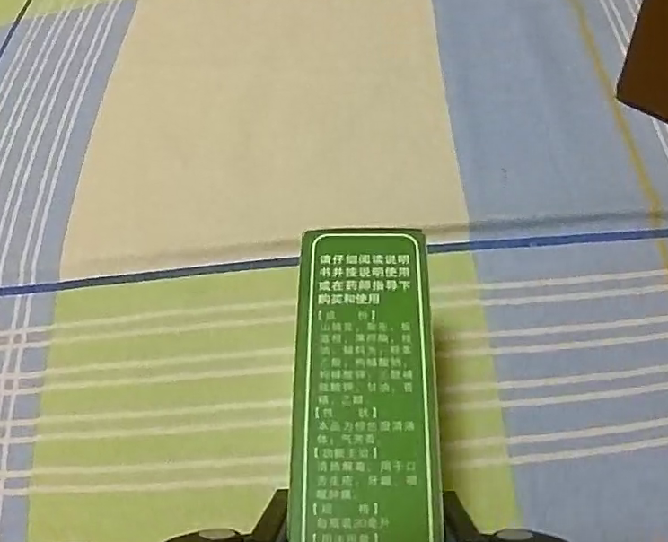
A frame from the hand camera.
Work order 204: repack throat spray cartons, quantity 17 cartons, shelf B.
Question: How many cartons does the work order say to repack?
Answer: 17 cartons

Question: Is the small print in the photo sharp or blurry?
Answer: Somewhat blurry

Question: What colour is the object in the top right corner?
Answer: It is dark brown.

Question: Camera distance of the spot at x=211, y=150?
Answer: 25.3 centimetres

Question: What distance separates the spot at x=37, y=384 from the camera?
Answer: 20.6 centimetres

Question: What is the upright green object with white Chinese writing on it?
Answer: It is a medicine box.

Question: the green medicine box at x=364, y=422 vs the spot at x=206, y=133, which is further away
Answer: the spot at x=206, y=133

